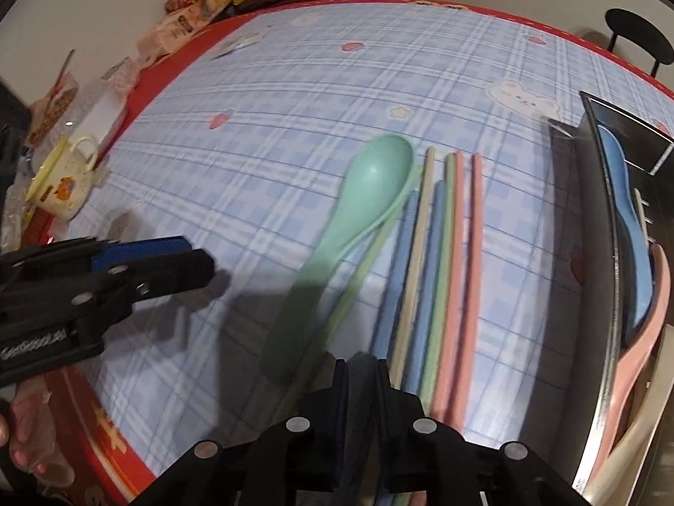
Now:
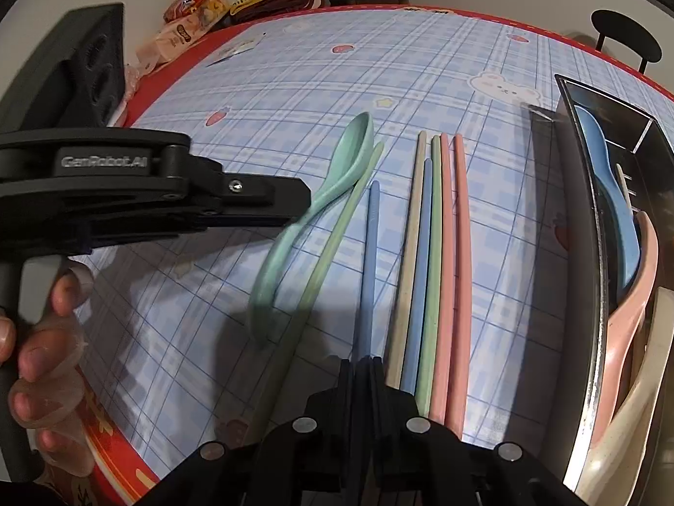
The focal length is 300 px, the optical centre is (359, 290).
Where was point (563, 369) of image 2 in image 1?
[567, 409]
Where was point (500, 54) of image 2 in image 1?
[518, 58]
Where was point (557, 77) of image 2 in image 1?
[581, 92]
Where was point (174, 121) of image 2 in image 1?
[176, 121]
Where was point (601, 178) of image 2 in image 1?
[620, 209]
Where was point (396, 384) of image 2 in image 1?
hidden
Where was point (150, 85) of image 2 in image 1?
[150, 79]
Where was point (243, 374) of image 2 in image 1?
[257, 404]
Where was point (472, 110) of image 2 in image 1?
[491, 124]
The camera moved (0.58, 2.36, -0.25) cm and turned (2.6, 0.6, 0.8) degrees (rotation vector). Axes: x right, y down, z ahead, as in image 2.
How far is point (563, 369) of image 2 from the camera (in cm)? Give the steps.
Same point in image 1: (567, 409)
Lens distortion: too large to triangulate
Estimated depth ≈ 10.8 cm
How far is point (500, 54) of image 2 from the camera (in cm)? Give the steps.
Same point in image 1: (518, 58)
Lens distortion: too large to triangulate
Estimated depth ≈ 22.0 cm
